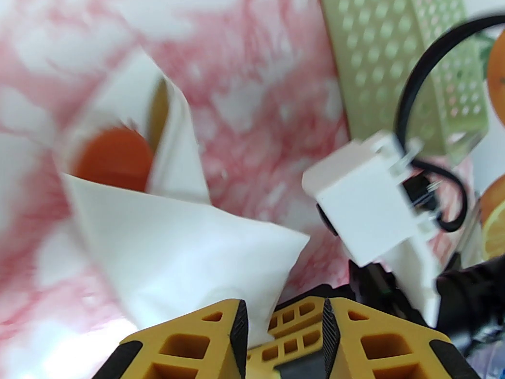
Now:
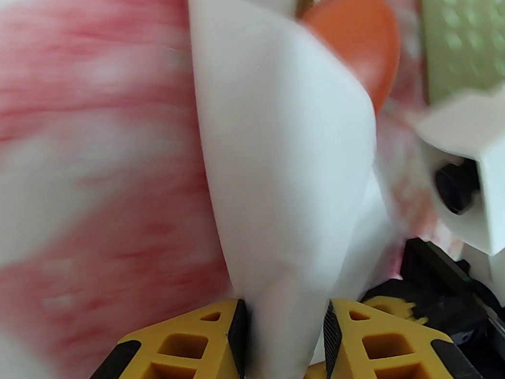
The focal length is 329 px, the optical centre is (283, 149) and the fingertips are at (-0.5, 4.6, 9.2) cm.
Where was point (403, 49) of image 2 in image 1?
[317, 113]
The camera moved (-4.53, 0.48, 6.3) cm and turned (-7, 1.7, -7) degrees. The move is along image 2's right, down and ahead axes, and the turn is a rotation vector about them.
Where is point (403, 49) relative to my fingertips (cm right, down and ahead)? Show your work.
Match in image 1: (317, 113)
Lens distortion: too large to triangulate
Estimated depth ≈ 17.0 cm
Right of the camera ≈ 6.8 cm
Down from the camera ≈ -5.7 cm
From the fingertips = (right, down, depth) − fingertips = (6.8, -5.7, 17.0) − (-0.5, 4.6, 9.2) = (7.3, -10.3, 7.8) cm
Is that point where the fingertips would close? no
